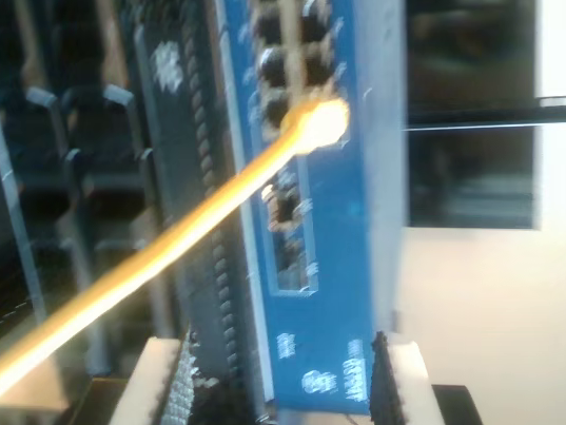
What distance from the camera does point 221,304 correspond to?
239mm

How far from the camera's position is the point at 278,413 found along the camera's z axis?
0.845 ft

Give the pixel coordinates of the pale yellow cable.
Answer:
(154, 263)

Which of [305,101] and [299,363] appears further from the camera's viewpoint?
[299,363]

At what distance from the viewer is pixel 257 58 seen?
214 mm

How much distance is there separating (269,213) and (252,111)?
37 mm

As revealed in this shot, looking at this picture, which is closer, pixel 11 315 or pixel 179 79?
pixel 179 79

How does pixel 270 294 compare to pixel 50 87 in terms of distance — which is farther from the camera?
pixel 270 294

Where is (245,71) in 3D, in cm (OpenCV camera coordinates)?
(-1.3, -4.7, 21.6)

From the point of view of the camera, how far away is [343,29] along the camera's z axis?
205 millimetres

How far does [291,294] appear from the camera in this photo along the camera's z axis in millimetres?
240

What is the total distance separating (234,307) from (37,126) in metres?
0.095

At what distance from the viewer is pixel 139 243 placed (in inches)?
9.07

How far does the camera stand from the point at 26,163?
0.232m

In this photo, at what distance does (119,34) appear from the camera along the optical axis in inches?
8.24

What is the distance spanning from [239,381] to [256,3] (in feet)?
0.458

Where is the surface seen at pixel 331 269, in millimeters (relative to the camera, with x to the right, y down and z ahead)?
(18, 21, 234)

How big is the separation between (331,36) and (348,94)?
0.063 feet

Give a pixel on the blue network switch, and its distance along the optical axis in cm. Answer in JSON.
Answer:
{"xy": [348, 227], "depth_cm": 22.7}
